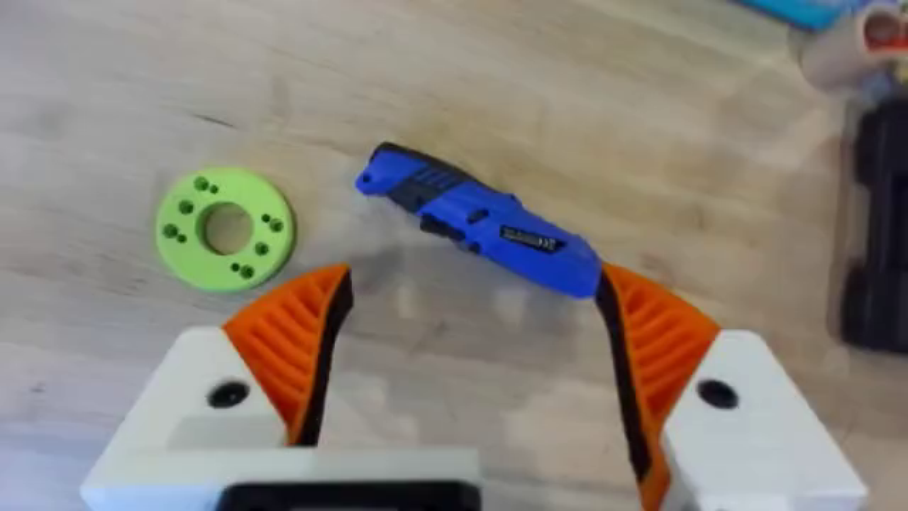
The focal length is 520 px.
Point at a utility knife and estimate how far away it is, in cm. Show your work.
Location: (475, 237)
Endpoints: (470, 250), (498, 191)
Size in the image = sqrt((498 - 470)^2 + (250 - 191)^2) = 65 px
Real size: about 4.8 cm
Depth = focal length * real size / size in the image = 520 * 4.8 / 65 = 38.4 cm
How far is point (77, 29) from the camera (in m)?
0.368
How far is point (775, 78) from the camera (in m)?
0.482
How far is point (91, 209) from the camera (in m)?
0.364
